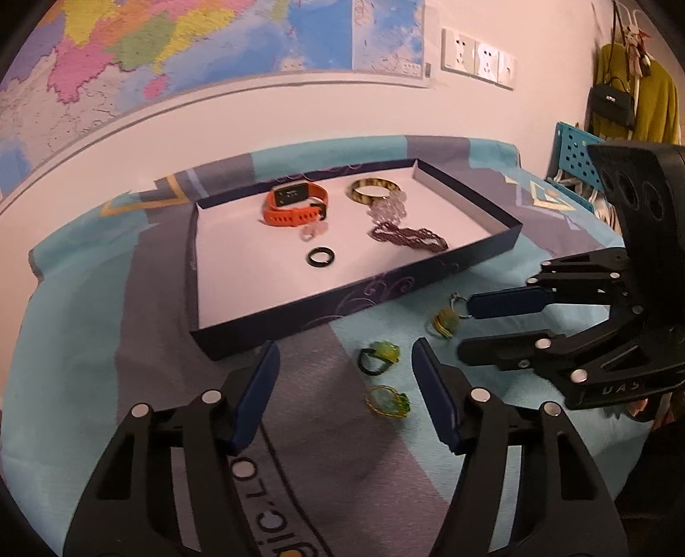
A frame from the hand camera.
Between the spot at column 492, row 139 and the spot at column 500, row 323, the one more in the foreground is the spot at column 500, row 323.
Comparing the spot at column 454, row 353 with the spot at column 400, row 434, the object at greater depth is the spot at column 454, row 353.
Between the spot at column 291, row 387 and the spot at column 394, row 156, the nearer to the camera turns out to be the spot at column 291, row 387.
